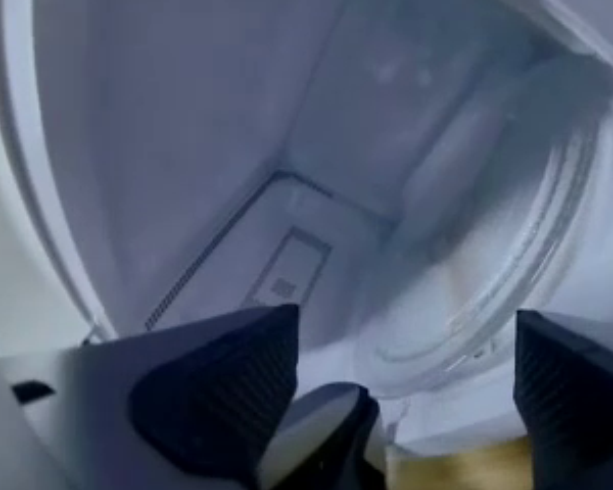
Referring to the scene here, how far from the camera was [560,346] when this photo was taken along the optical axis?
2.23 inches

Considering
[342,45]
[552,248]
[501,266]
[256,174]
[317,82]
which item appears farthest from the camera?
[256,174]

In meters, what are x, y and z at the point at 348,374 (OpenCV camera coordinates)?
(0.031, 0.110, 0.262)

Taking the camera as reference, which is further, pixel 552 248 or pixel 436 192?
pixel 436 192

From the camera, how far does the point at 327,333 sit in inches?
12.08

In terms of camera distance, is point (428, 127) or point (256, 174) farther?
point (256, 174)

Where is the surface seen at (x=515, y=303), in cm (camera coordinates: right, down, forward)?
(8.6, 2.9, 11.3)

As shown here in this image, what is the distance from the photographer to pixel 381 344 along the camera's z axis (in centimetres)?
24.0

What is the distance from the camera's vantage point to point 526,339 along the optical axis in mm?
73

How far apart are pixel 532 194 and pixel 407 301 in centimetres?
13.4

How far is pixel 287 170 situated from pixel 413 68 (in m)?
0.196

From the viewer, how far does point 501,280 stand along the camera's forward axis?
0.130 metres

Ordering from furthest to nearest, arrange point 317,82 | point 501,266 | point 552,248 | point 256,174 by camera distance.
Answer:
1. point 256,174
2. point 317,82
3. point 501,266
4. point 552,248

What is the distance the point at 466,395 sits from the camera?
4.62 inches

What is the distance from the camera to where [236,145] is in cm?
28.1

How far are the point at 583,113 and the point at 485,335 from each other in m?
0.117

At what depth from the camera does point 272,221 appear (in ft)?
1.198

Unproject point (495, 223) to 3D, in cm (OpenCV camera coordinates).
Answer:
(10.5, -0.8, 15.3)

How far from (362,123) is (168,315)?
26.2 centimetres

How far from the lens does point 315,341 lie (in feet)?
0.993

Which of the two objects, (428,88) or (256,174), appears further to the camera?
(256,174)

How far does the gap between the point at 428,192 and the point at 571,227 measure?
20.1cm

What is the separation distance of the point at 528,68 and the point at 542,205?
0.129 m
